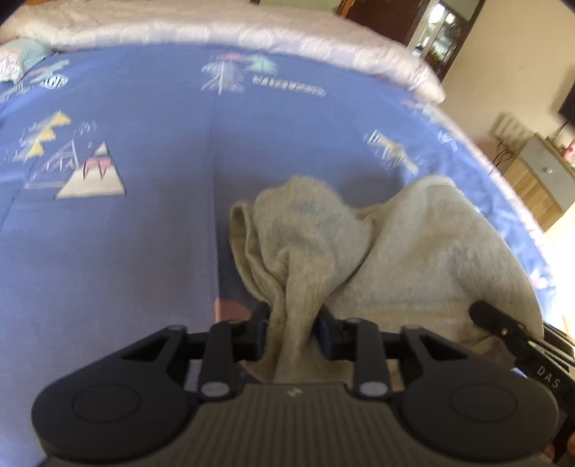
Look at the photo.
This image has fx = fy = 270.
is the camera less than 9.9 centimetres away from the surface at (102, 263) No.
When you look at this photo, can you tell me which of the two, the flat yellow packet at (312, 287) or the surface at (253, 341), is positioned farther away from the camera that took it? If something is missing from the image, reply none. none
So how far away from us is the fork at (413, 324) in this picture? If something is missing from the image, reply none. none
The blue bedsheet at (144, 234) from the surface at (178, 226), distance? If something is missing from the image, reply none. 3.1 centimetres.
